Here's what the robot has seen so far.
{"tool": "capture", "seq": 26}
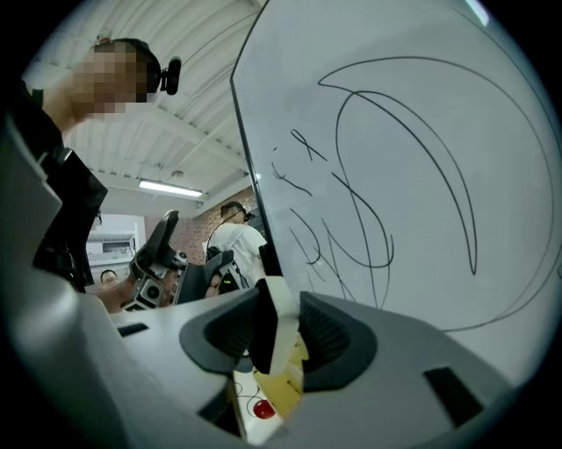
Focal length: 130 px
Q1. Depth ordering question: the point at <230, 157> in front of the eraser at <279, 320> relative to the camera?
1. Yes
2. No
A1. 2

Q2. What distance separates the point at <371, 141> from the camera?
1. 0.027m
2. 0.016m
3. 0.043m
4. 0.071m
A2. 4

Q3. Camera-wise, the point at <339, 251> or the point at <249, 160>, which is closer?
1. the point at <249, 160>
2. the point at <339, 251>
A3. 2

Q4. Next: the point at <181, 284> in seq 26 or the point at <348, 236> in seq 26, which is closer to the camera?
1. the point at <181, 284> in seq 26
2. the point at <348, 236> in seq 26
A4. 2

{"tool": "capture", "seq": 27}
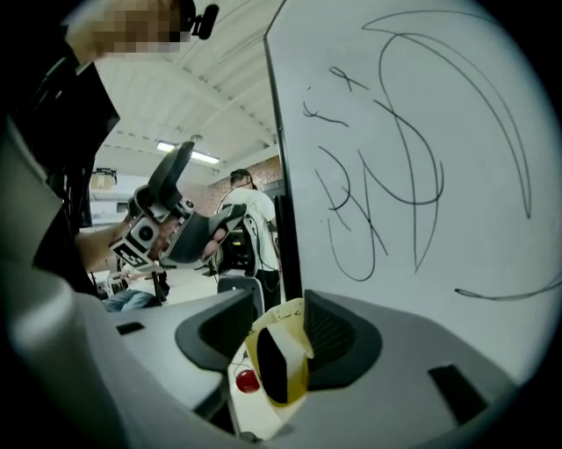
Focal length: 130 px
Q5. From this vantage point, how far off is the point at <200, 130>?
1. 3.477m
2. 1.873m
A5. 2

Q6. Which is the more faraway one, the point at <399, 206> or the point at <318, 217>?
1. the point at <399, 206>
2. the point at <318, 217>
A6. 2

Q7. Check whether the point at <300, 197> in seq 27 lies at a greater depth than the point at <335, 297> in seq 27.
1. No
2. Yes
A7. 2

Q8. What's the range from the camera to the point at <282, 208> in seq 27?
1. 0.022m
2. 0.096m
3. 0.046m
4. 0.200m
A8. 4

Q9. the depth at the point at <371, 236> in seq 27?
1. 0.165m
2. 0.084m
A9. 2

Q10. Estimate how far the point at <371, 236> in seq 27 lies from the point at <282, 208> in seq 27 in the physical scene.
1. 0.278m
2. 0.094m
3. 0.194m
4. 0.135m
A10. 4

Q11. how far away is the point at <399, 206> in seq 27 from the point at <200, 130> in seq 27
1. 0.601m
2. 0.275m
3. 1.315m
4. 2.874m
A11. 4

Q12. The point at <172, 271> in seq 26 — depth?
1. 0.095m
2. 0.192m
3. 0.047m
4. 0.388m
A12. 2

